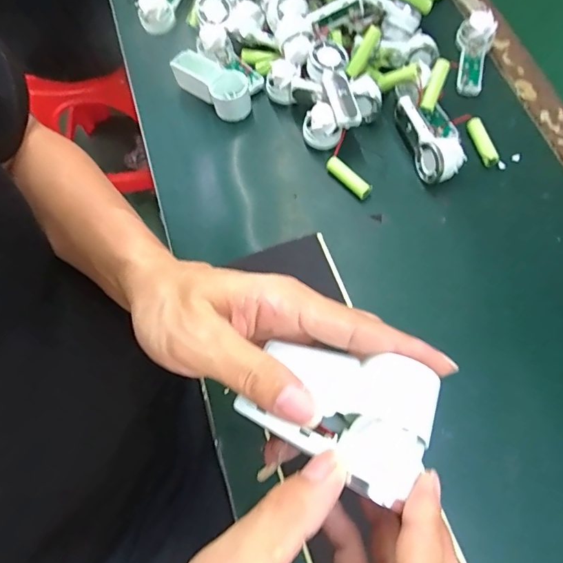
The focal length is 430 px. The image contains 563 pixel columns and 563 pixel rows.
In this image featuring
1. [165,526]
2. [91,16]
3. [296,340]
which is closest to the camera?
[296,340]

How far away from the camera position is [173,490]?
0.46 m

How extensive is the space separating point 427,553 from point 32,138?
385 millimetres

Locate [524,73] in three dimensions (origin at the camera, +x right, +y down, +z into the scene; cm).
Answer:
(28.3, -24.2, 47.4)

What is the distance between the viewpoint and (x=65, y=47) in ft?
2.89

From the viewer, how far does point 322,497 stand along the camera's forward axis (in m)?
0.16

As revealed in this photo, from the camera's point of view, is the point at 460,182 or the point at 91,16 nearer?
the point at 460,182

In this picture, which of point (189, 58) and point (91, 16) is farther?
point (91, 16)

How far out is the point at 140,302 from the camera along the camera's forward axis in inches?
8.89

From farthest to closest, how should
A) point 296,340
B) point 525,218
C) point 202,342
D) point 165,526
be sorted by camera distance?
point 165,526
point 525,218
point 296,340
point 202,342

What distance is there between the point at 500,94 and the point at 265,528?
508 millimetres

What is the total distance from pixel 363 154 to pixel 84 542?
0.46m

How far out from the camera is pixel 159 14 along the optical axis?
518mm

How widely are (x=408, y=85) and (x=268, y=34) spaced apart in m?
0.17

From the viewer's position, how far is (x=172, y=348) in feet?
0.67

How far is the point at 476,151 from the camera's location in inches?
16.80

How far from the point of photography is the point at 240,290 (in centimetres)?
21.5

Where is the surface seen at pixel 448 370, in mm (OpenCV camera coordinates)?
(79, 42, 197)

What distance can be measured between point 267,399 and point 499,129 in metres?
0.41

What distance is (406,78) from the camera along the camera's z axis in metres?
0.43

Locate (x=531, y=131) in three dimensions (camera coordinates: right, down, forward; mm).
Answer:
(269, -161, 439)

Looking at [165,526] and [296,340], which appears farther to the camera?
[165,526]

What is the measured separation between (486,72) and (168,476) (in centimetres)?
58.5
